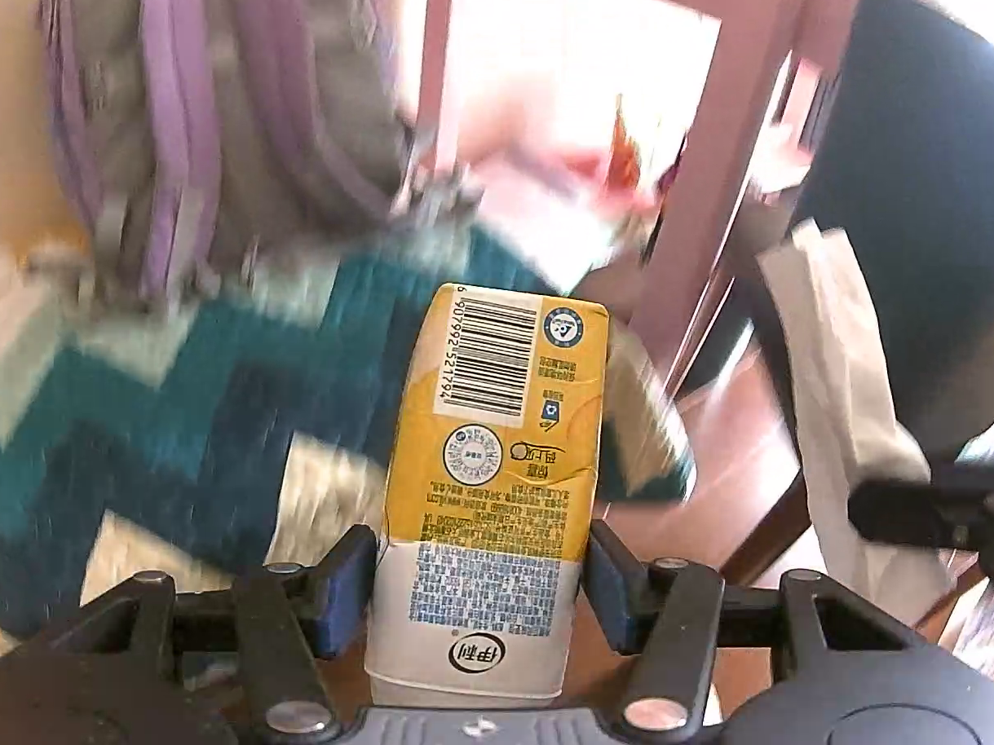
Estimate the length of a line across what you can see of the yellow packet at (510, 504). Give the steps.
Real size ≈ 4.3 cm
Endpoints: (387, 489), (590, 515)
Size in pixels = sqrt((590 - 387)^2 + (515 - 489)^2) = 205 px
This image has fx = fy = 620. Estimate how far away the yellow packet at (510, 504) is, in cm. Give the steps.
Distance = focal length * real size / size in pixels = 620 * 4.3 / 205 = 13.0 cm
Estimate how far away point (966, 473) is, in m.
0.161
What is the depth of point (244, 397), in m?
0.451
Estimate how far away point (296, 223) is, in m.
0.568
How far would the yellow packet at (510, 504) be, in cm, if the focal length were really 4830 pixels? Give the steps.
Distance = focal length * real size / size in pixels = 4830 * 4.3 / 205 = 101.3 cm
